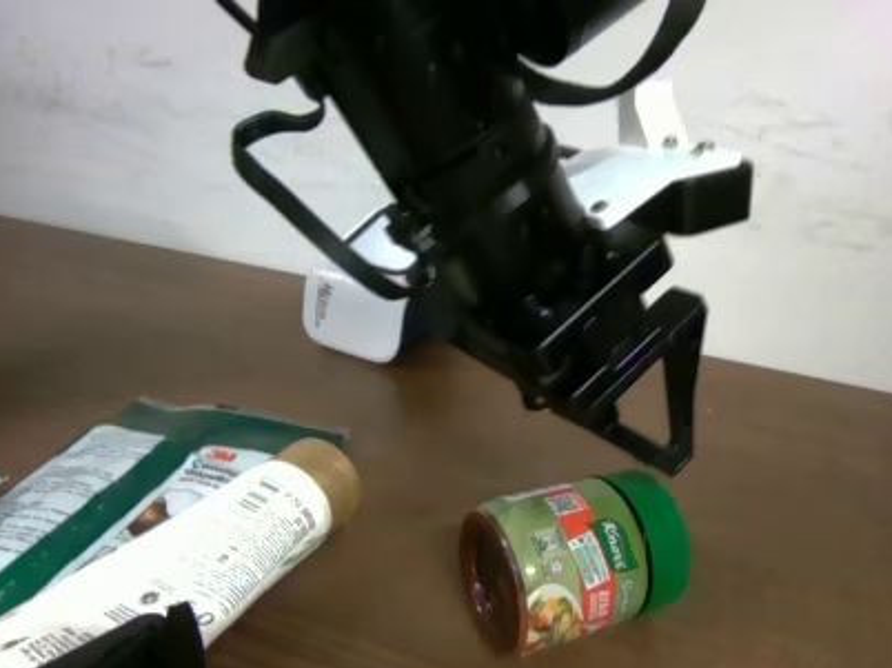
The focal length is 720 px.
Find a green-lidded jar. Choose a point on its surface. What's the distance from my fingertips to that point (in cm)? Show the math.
Where the fingertips would meet: at (540, 661), depth: about 9.5 cm
Green-lidded jar: at (575, 551), depth: about 29.4 cm
Forward = object depth - fingertip depth = 29.4 - 9.5 = 19.9 cm
Right of the fingertips: about 1.4 cm
Down from the fingertips: about 2.8 cm
Distance = sqrt(forward^2 + right^2 + down^2) = sqrt(19.9^2 + 1.4^2 + 2.8^2) = 20.1 cm
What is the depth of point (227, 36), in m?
0.619
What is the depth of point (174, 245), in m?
0.724
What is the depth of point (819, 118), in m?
0.526
